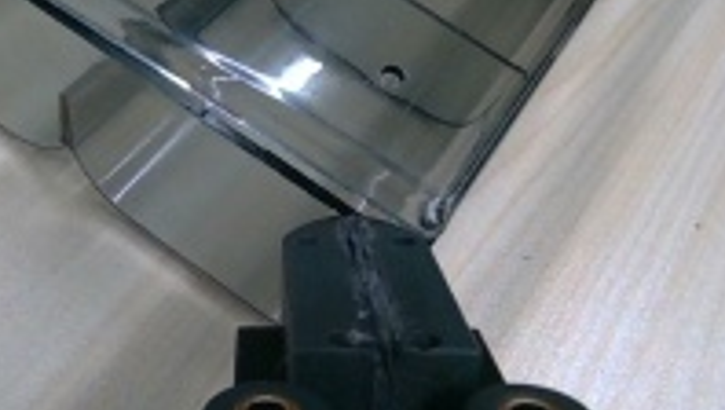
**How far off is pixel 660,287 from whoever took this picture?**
17.6 cm

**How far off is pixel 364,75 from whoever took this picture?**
18.3 cm

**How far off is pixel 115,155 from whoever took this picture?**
13.9 cm

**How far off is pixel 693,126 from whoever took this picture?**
20.4 cm

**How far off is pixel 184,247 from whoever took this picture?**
14.5 cm

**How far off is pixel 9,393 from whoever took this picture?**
12.6 cm

